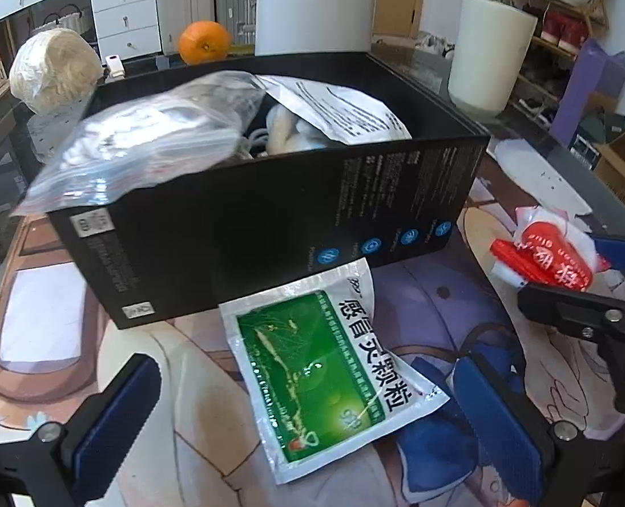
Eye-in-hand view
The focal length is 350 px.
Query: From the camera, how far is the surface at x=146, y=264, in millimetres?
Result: It's roughly 119 mm from the lens.
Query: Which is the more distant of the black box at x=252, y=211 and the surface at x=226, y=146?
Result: I'd go with the black box at x=252, y=211.
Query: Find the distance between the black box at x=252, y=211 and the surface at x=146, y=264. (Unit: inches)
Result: 1.8 in or so.
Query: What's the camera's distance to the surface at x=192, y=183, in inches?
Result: Close to 4.1 in.
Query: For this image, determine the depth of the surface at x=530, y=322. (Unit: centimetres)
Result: The camera is 15.8 cm from the surface at x=530, y=322.
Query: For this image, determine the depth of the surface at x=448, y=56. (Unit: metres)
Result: It's about 1.696 m away.
